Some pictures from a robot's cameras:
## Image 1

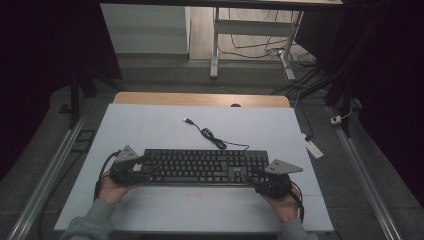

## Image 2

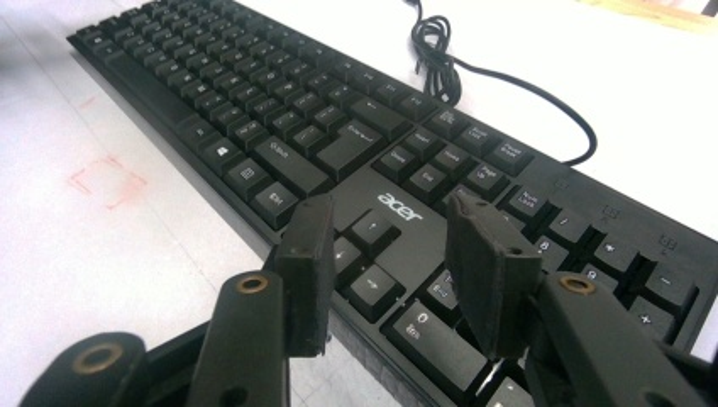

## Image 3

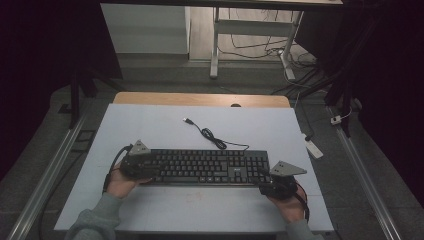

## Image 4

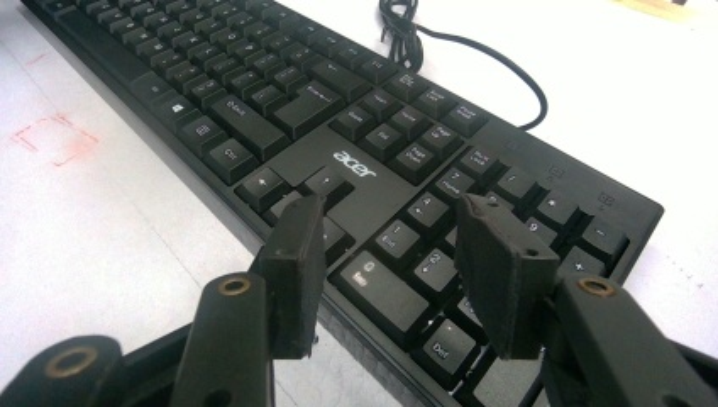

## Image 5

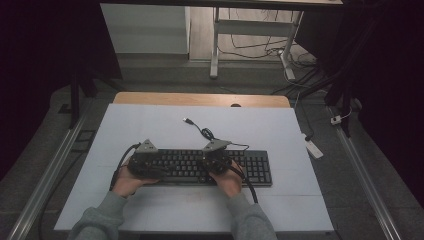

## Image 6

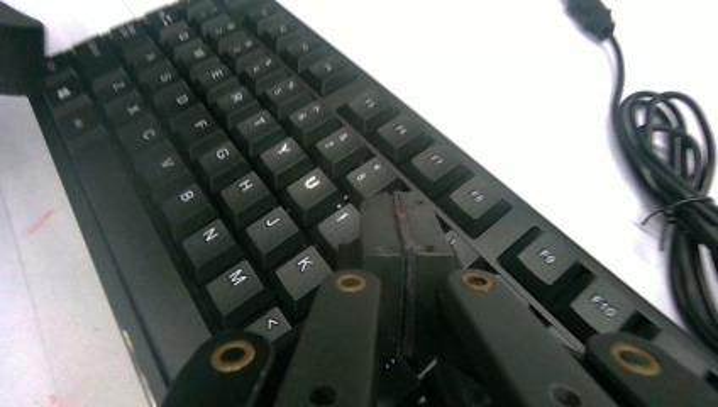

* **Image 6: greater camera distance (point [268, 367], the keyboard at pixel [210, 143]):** The keyboard at pixel [210, 143]
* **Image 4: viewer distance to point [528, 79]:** 7 inches
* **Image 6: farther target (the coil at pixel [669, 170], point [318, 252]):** The coil at pixel [669, 170]
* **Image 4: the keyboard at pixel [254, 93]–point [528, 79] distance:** 5 inches
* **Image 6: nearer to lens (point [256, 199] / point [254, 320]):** Point [254, 320]
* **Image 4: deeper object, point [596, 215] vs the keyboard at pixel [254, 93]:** The keyboard at pixel [254, 93]
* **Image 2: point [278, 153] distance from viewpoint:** 7 inches
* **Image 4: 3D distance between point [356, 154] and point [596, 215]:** 4 inches
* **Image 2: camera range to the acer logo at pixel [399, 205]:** 7 inches
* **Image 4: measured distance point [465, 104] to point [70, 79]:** 10 inches
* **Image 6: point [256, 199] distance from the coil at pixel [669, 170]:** 6 inches
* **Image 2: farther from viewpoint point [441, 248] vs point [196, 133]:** Point [196, 133]
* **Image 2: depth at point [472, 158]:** 7 inches
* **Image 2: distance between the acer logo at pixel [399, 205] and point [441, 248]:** 1 inch
